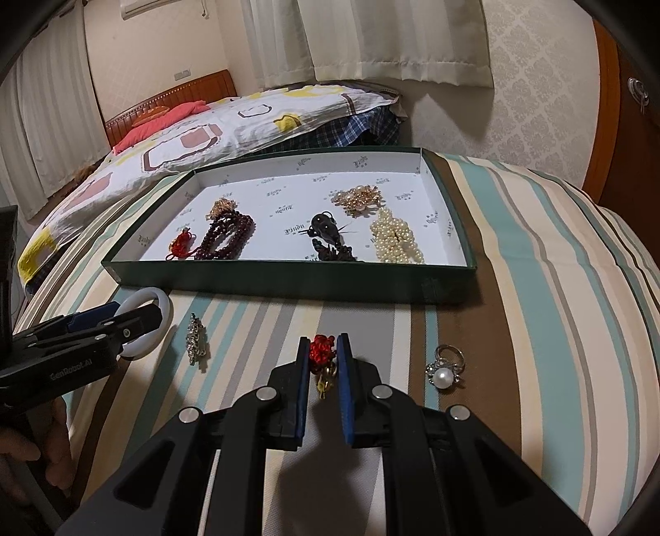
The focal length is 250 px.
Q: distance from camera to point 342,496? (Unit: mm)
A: roughly 86mm
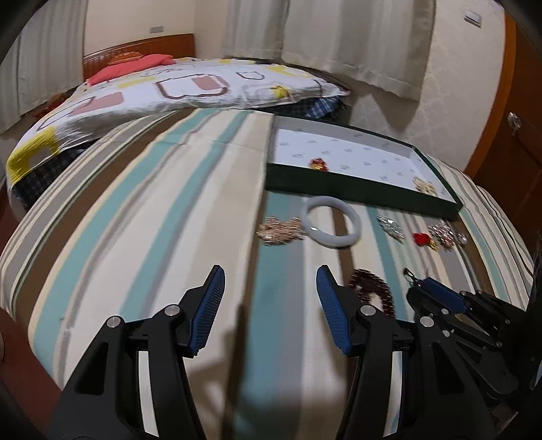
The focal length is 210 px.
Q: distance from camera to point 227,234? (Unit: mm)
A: roughly 193mm
